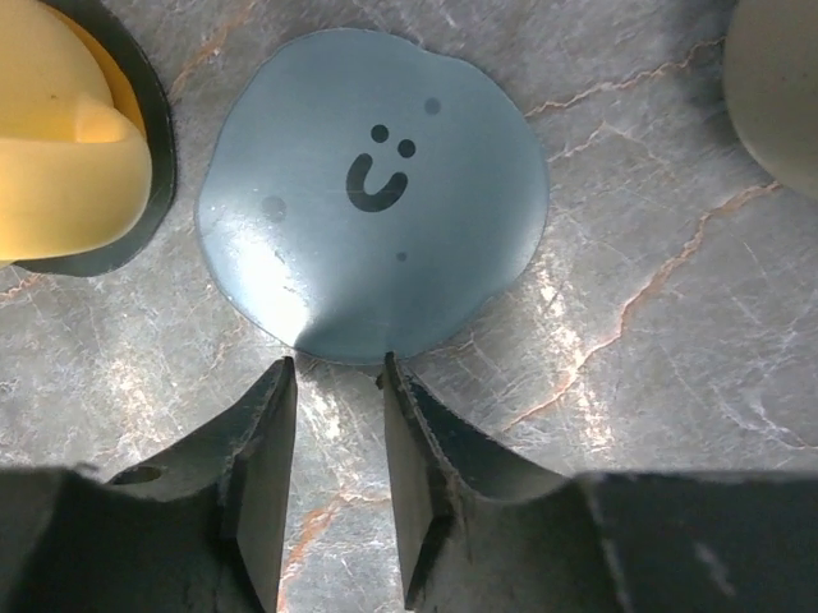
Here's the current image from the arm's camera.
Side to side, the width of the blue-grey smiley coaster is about 8.4 centimeters.
